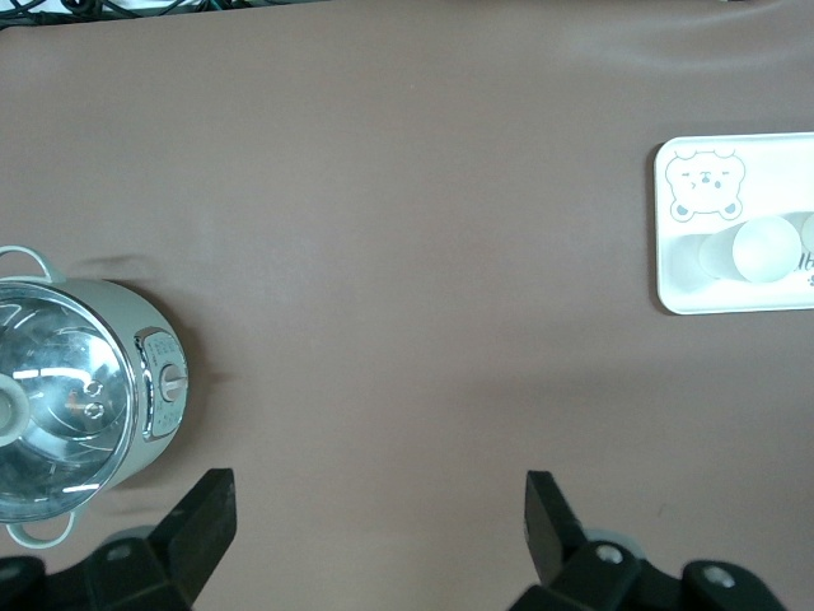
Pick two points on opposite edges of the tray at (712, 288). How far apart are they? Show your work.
Actual span ≈ 22.3 cm
Edges: (733, 135), (736, 312)
Apparent span = √((736 − 733)² + (312 − 135)²) = 177 px
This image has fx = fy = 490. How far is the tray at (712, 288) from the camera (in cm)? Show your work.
Distance = focal length × actual span ÷ apparent span = 490 × 22.3 ÷ 177 = 61.7 cm
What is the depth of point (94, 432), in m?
0.556
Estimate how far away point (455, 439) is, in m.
0.629
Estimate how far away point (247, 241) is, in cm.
61.5
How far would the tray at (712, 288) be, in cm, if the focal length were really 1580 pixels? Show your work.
Distance = focal length × actual span ÷ apparent span = 1580 × 22.3 ÷ 177 = 199.1 cm
